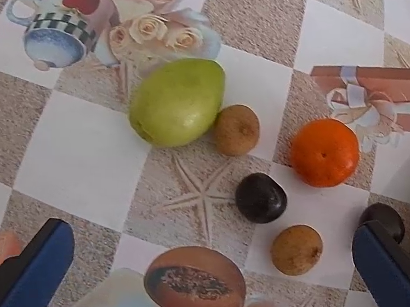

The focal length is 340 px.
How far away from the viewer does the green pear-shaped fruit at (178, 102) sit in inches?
6.0 in
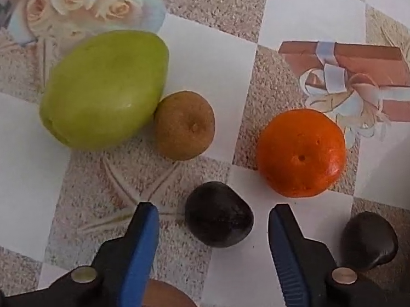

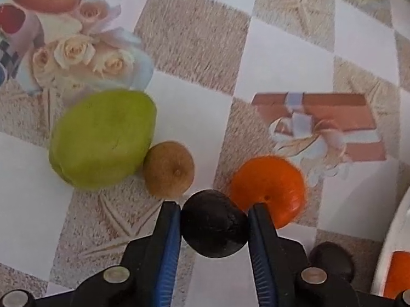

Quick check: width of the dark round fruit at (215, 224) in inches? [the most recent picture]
1.1 in
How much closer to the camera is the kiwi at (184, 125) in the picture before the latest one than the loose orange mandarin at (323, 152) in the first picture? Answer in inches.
1.6 in
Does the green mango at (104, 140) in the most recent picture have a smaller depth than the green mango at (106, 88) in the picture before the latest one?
No
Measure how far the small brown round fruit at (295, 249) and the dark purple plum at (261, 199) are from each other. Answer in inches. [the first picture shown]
1.2 in
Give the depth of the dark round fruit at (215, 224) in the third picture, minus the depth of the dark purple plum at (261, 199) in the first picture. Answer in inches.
-1.7 in
